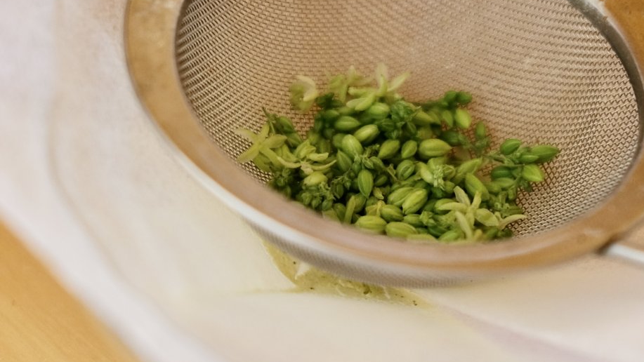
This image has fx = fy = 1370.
Prompt: depth of the surface at (553, 151) relative to the surface at (57, 159), how much more
Use a full sentence.
Response: Compared with the surface at (57, 159), the surface at (553, 151) is farther from the lens by 4.0 cm.

Prompt: Is the cluster of green buds @ (397, 161) at less than 30 cm from the camera? Write 1 for yes and 0 for no.
Response: 1

Prompt: Range to the metal mesh screen @ (421, 38)? Use a full sentence.
Response: The estimated depth of the metal mesh screen @ (421, 38) from the camera is 21.4 cm.

Prompt: Tell me the distance from the camera to the surface at (626, 51). Use a full sentence.
Response: The camera sees the surface at (626, 51) at a depth of 19.4 cm.

Prompt: how far is it the surface at (553, 151) to the metal mesh screen @ (421, 38)
Use a full sentence.
Response: Going straight from the surface at (553, 151) to the metal mesh screen @ (421, 38) covers 2.9 cm.

Prompt: Less than 10 cm between the lens and the surface at (476, 74)? Write 1 for yes and 0 for no.
Response: 0

